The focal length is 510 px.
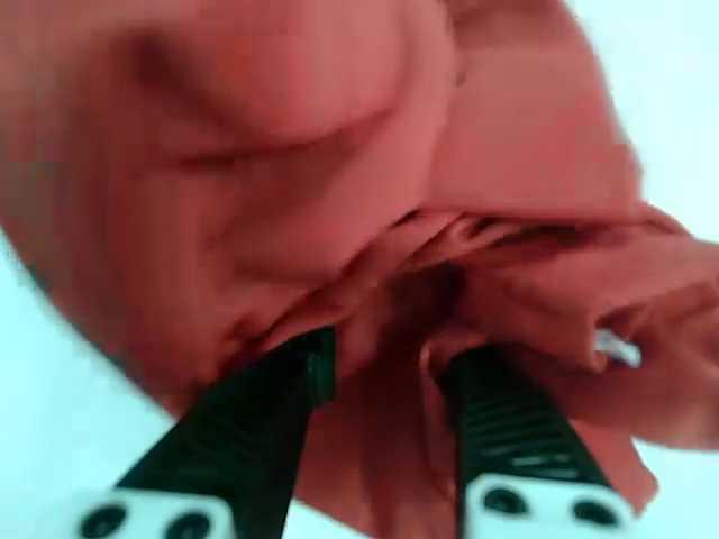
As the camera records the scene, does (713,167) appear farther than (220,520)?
Yes

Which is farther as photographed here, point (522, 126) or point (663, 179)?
point (663, 179)

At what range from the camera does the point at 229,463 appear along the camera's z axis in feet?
0.279

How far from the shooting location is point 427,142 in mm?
99

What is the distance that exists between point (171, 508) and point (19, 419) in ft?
0.539

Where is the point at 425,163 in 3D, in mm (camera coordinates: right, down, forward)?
(13, -21, 100)

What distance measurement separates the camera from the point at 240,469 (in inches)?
3.30

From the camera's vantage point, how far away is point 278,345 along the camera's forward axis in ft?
0.393

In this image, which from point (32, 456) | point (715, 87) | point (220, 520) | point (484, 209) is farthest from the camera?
point (32, 456)

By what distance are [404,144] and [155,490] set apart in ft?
0.242

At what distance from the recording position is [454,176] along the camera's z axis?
3.96 inches

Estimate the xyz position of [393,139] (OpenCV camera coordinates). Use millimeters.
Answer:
(7, -25, 98)

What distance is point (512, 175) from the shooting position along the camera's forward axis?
0.100m

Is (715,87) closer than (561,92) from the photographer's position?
No

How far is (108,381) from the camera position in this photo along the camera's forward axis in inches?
7.23

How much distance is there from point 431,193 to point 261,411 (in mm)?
54

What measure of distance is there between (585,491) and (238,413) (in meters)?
0.061

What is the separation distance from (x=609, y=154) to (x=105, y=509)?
0.352 feet

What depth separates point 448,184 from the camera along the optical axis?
0.101 meters

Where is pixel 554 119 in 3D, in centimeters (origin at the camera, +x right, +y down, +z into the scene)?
(3.9, -3.0, 10.2)

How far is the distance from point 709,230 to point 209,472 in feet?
0.431

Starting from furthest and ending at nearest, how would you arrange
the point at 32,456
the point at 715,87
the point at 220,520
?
the point at 32,456 → the point at 715,87 → the point at 220,520

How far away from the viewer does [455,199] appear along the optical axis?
10.1 cm
